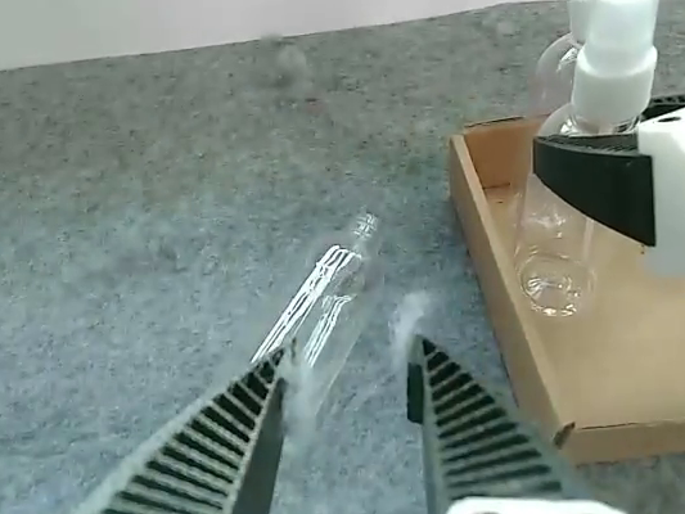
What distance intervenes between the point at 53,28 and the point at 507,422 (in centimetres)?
43.2

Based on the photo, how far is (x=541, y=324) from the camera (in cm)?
26.2

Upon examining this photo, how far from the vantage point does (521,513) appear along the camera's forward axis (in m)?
0.077

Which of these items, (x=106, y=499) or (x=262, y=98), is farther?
(x=262, y=98)

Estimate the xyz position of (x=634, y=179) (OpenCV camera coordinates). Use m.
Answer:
(0.070, -0.019, 0.144)

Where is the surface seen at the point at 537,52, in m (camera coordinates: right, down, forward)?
(0.127, -0.134, 0.390)

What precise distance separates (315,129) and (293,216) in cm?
7.3

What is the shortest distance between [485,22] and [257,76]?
0.535ft

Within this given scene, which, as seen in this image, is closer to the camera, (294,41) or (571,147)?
(571,147)

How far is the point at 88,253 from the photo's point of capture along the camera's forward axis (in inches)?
12.21

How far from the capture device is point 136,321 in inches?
11.03

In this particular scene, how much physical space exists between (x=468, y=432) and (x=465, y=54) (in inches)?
13.60

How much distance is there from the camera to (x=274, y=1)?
407mm

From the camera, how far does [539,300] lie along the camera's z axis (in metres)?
0.265

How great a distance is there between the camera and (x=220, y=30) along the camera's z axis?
1.378 ft

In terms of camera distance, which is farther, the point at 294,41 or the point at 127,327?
the point at 294,41

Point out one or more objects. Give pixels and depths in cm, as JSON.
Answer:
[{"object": "box wall", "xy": [518, 315], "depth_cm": 22.0}]

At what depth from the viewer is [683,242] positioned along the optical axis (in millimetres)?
139
